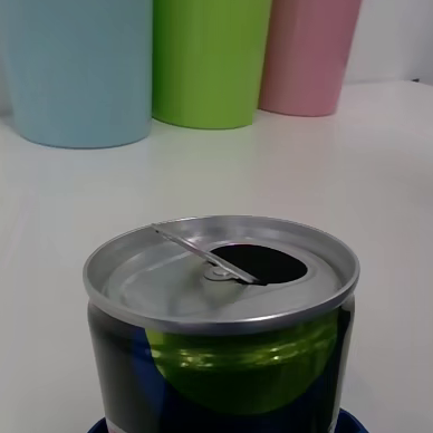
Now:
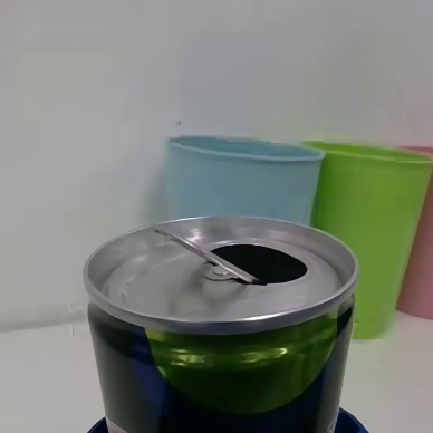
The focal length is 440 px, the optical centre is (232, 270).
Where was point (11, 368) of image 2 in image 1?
out of view
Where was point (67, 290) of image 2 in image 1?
out of view
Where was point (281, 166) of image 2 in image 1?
out of view
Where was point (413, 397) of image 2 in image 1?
[268, 161]
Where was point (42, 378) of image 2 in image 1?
out of view
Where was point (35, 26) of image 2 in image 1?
out of view
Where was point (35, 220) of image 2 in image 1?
out of view
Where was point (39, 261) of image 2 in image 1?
out of view
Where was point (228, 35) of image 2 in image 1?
out of view
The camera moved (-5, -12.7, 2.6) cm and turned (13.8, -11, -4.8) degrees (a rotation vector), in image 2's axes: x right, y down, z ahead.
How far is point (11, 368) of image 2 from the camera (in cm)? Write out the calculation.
Same point in image 1: out of view, so can't triangulate
Depth by eye ≈ 44.2 cm
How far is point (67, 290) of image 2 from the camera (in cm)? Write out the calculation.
Same point in image 1: out of view, so can't triangulate
Depth by eye ≈ 52.3 cm
